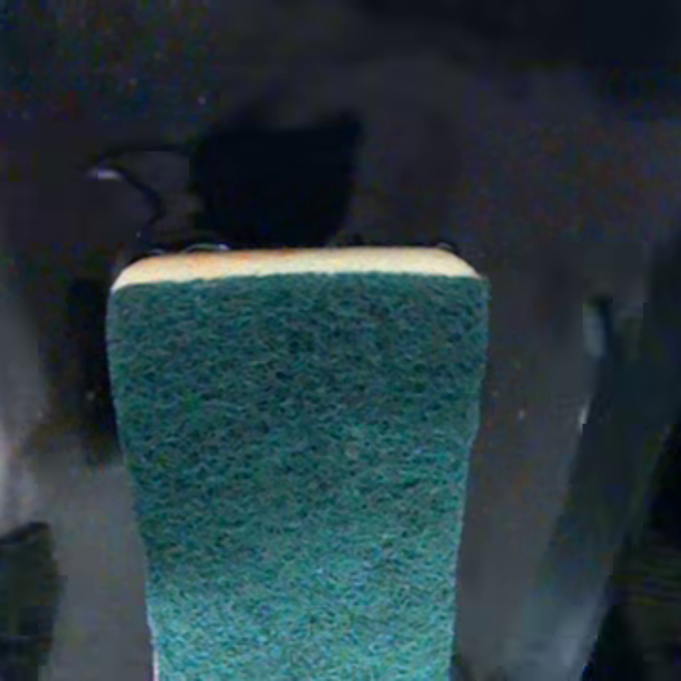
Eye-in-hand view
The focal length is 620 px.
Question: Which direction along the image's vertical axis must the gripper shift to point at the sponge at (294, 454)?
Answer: up

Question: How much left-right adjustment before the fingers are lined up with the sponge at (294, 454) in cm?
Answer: left 0.6

